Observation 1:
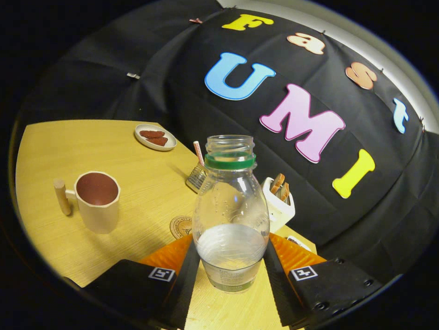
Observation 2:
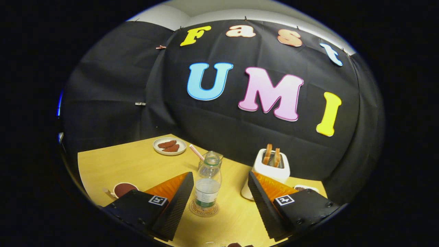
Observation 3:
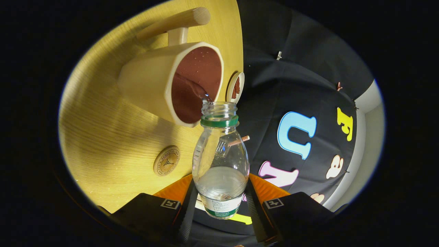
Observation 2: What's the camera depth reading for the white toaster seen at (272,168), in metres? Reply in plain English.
About 0.293 m.
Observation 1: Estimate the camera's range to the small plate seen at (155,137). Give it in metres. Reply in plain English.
Maybe 0.692 m.
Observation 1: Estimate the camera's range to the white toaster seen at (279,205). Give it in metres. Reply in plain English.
The camera is 0.356 m from the white toaster seen at (279,205).
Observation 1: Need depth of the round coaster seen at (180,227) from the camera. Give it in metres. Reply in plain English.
Looks like 0.328 m.
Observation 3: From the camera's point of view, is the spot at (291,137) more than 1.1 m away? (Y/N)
N
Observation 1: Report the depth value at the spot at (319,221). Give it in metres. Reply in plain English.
About 0.651 m.
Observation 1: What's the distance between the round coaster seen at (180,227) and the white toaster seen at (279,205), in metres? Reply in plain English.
~0.253 m
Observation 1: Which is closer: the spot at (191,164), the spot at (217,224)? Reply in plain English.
That would be the spot at (217,224).
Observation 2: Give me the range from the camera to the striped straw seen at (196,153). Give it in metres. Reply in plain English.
0.440 m, roughly.
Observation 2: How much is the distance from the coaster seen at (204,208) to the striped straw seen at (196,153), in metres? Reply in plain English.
The distance is about 0.261 m.
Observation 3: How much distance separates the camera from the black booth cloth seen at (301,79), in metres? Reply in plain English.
Looks like 0.735 m.
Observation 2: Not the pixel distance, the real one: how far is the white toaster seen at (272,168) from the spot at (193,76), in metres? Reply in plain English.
I get 0.812 m.
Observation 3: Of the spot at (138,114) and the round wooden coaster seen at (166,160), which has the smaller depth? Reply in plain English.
The spot at (138,114) is the nearer one.
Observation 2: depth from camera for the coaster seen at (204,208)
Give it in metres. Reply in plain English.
0.223 m, roughly.
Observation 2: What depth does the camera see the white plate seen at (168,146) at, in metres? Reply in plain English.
About 0.607 m.
